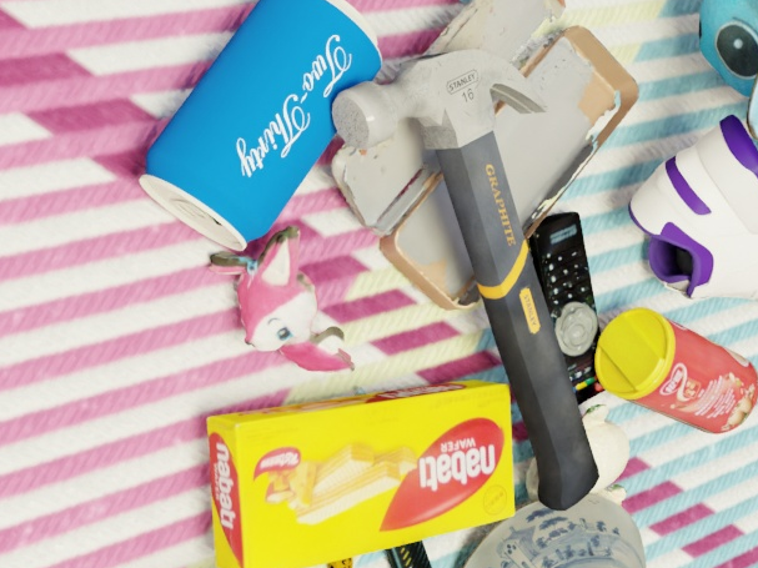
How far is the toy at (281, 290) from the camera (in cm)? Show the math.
Opposite edges: (277, 230), (338, 371)
True span ≈ 9.1 cm
Apparent span = sqrt((338 - 277)^2 + (371 - 230)^2) = 154 px
Focal length ≈ 1150 px
Distance from the camera = focal length * true span / apparent span = 1150 * 9.1 / 154 = 68.0 cm
